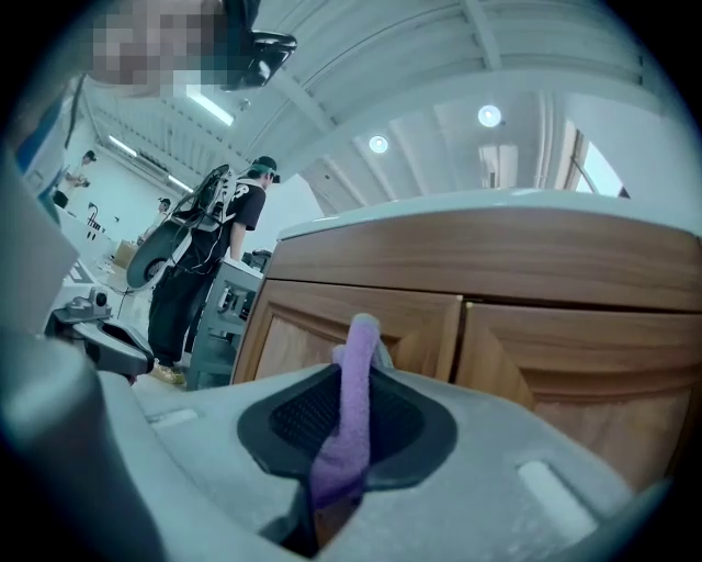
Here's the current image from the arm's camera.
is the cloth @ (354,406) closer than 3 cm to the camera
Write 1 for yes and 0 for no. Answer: 0
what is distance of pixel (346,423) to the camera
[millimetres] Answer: 78 mm.
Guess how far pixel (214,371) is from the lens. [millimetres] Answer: 705 mm.
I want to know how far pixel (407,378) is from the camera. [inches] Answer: 3.1 in.
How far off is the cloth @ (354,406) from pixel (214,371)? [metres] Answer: 1.094 m.
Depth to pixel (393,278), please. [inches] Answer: 5.2 in.
